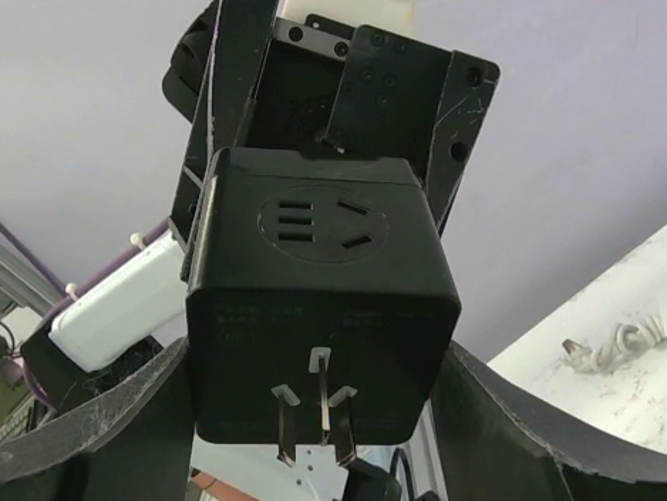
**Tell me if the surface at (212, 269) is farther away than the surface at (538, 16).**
no

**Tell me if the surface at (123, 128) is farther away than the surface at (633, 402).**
yes

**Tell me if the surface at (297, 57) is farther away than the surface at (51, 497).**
yes

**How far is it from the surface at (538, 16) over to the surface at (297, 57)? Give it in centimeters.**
53.6 centimetres

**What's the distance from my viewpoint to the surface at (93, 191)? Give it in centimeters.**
75.4 centimetres

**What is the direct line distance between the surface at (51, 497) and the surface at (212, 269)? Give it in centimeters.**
5.8 centimetres

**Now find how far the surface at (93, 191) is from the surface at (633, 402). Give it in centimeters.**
69.5 centimetres

